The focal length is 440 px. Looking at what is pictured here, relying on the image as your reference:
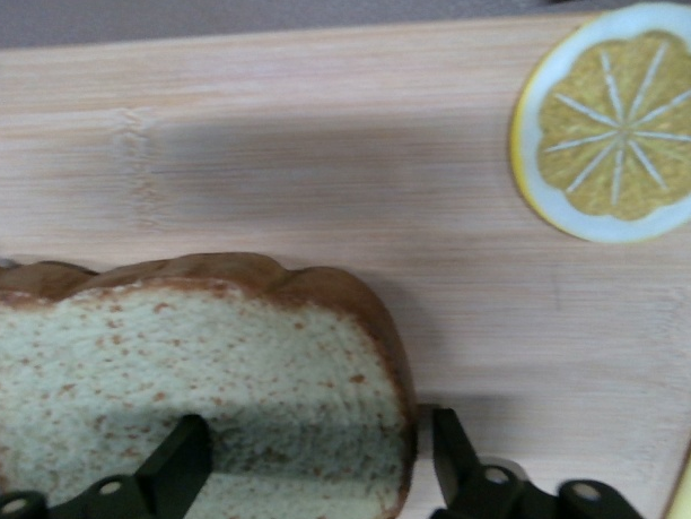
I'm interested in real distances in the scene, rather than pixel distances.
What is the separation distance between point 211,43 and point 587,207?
0.112 meters

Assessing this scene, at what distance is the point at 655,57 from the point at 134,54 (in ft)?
0.443

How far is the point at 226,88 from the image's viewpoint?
0.121 metres

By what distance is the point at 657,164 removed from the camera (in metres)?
0.113

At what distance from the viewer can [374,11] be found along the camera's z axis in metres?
0.117

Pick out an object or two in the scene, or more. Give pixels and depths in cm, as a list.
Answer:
- lemon slice (614, 136): 11.1 cm

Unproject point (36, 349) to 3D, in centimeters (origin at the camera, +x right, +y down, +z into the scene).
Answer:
(-9.6, 2.8, 13.5)

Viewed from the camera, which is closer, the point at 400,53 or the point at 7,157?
the point at 400,53

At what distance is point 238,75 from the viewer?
0.120 meters

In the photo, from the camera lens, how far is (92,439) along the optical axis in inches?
5.74

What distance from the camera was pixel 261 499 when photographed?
0.481ft

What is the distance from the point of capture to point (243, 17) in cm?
12.0

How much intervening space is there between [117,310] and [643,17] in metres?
0.157

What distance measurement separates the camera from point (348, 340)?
4.82 inches

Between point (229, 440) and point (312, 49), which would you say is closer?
point (312, 49)

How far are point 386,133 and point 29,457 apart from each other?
0.163 m

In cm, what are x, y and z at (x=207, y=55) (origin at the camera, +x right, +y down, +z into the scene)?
(-3.8, -5.6, 11.9)
